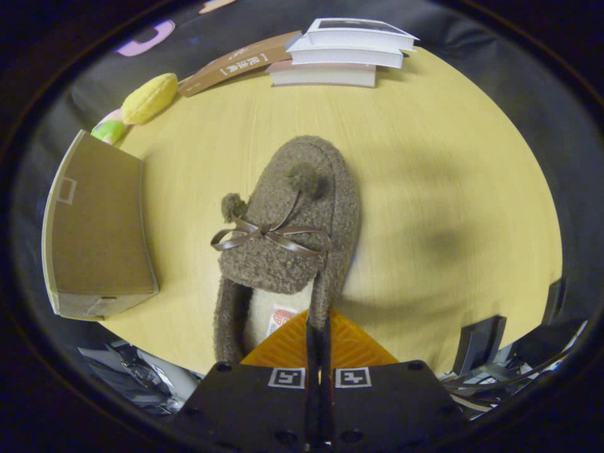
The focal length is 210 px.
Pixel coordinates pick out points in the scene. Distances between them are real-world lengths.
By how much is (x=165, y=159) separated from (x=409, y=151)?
0.360 m

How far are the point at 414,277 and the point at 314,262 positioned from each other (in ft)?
0.295

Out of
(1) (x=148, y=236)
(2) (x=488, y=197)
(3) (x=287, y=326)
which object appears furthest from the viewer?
(1) (x=148, y=236)

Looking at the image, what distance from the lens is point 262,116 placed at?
0.797 ft

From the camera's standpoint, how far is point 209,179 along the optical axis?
230 millimetres

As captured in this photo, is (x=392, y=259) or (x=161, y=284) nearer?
(x=392, y=259)

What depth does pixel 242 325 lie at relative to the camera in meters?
0.156

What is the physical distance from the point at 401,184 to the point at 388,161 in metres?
0.031

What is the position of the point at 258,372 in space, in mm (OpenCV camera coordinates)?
(-20, 67, 63)

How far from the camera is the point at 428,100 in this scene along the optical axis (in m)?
0.193

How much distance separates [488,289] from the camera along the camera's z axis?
0.404 feet

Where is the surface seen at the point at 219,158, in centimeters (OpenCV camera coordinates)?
(-10.7, -9.9, 23.7)

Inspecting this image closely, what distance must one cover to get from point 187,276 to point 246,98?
313 millimetres

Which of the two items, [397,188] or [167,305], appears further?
[167,305]

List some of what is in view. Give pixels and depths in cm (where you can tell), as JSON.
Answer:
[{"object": "brown card sleeve", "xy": [236, 63]}, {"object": "yellow plush toy", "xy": [149, 97]}, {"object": "cardboard storage box", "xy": [98, 233]}, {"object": "round wooden table", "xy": [449, 188], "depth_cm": 15.9}]

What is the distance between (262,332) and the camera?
0.157 metres

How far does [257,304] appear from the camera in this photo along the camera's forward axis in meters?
0.165

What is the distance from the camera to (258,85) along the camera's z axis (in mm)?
276
